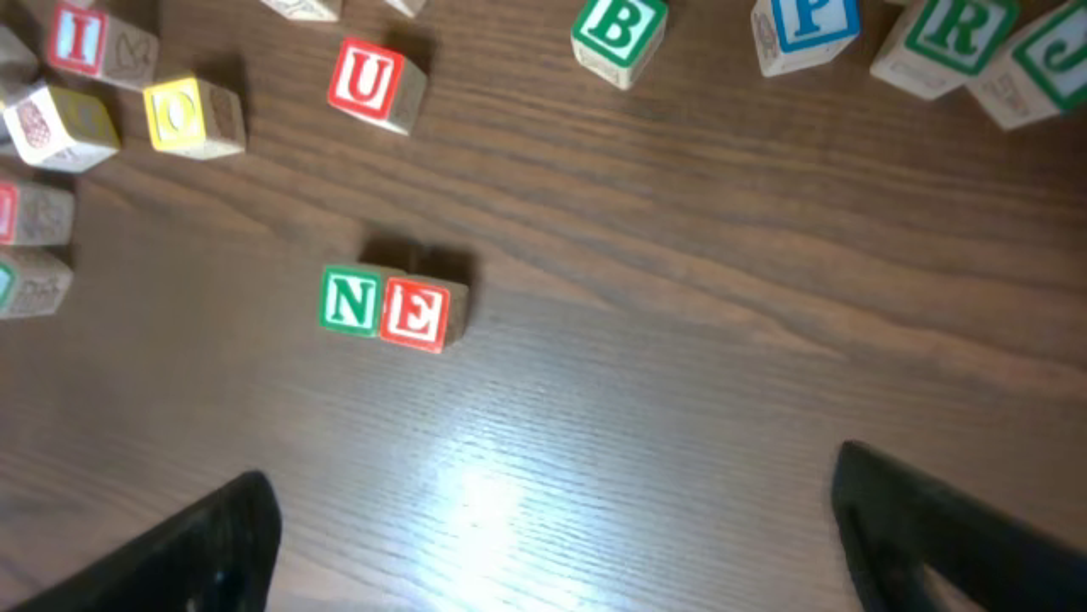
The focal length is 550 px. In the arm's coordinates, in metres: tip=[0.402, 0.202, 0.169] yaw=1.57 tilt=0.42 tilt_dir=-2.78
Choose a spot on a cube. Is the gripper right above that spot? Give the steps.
Cube: pixel (379, 84)
Where the gripper would land: (597, 363)
Offset right in the image ≈ -0.095 m
Offset up in the image ≈ 0.126 m
Image right, in the arm's axes = (cos(yaw), sin(yaw)) = (cos(1.57), sin(1.57)) = (0.001, 1.000)
Image up, in the arm's axes = (-sin(yaw), cos(yaw)) = (-1.000, 0.001)
Move = offset right × image right + offset up × image up = -0.095 × (0.001, 1.000) + 0.126 × (-1.000, 0.001) = (-0.126, -0.095) m
Target = tip + move = (0.402, 0.202) + (-0.126, -0.095) = (0.276, 0.107) m
Distance to move = √((-0.126)² + (-0.095)²) = 0.158 m
Lined up (within 0.02 m)? 0.158 ≥ 0.02, so no
